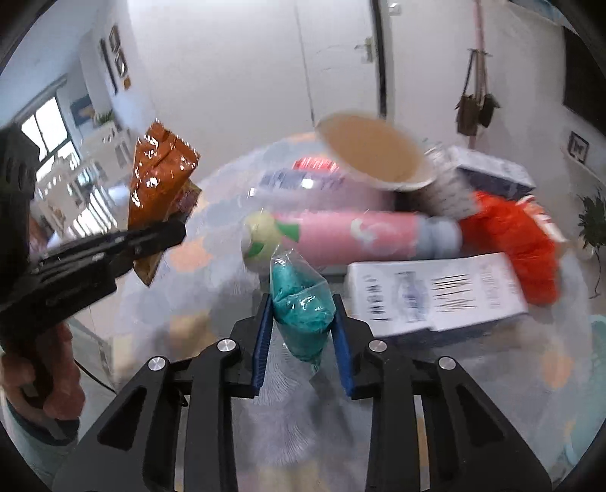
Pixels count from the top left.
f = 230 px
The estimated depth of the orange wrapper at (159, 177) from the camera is 4.9 in.
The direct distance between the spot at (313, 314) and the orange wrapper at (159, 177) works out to 4.9 in.
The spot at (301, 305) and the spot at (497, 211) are 6.2 in apart.
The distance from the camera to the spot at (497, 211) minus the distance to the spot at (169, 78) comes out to -35.5 in.
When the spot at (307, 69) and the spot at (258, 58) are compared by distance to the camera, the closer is the spot at (258, 58).
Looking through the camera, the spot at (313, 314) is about 4.2 in away.
